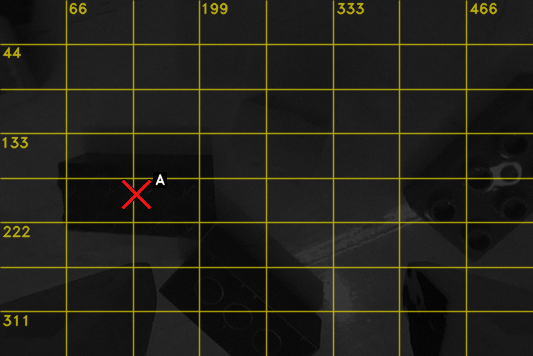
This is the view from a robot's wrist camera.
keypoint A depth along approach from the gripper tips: 6.1 cm
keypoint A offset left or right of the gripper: 5.7 cm left
